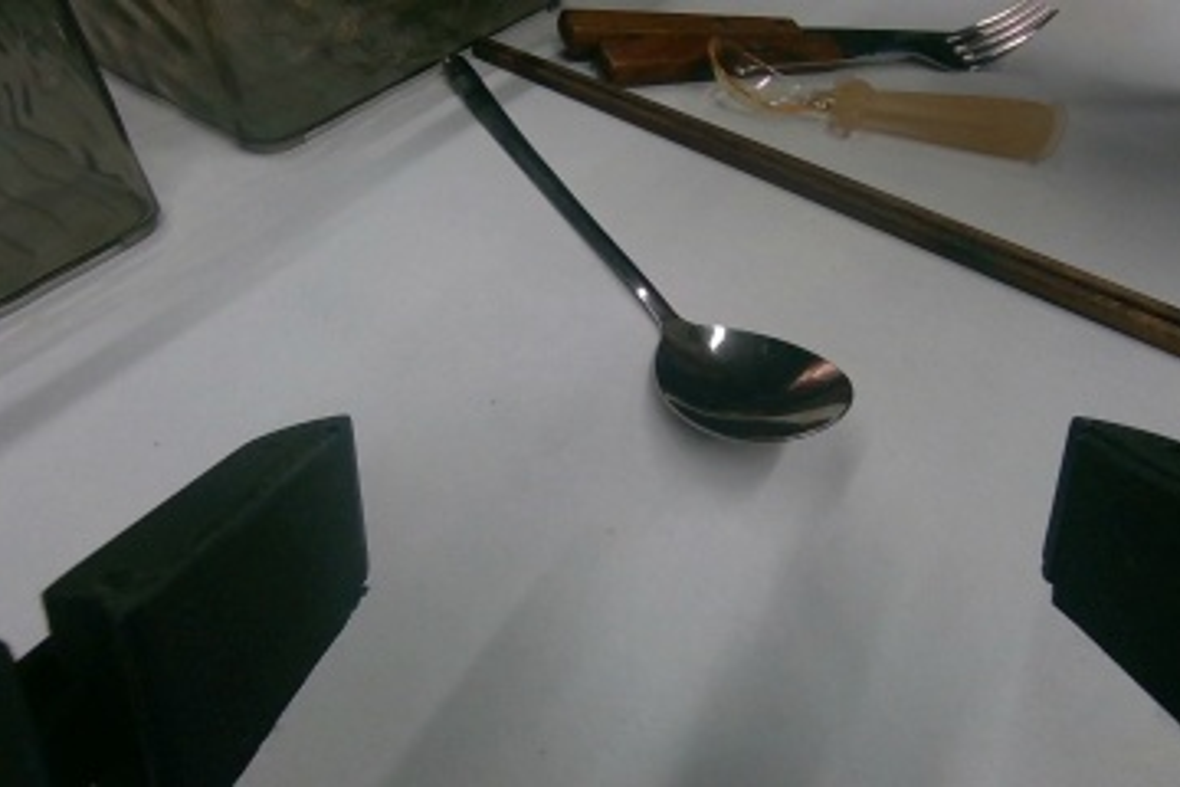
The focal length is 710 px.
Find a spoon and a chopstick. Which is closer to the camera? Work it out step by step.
Spoon: at (984, 122), depth ≈ 24.5 cm
Chopstick: at (1158, 322), depth ≈ 20.1 cm
Comparison: 20.1 < 24.5
Closer to the camera: chopstick
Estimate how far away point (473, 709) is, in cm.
11.9
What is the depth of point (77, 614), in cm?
5.1
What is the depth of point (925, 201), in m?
0.232
